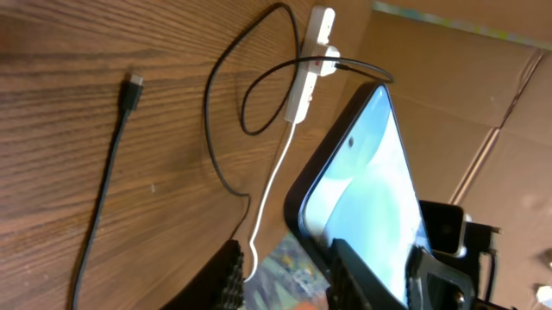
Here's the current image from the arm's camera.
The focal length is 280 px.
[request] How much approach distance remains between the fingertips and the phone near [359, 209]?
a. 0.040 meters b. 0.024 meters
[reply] b
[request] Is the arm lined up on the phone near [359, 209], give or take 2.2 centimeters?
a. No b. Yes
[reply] a
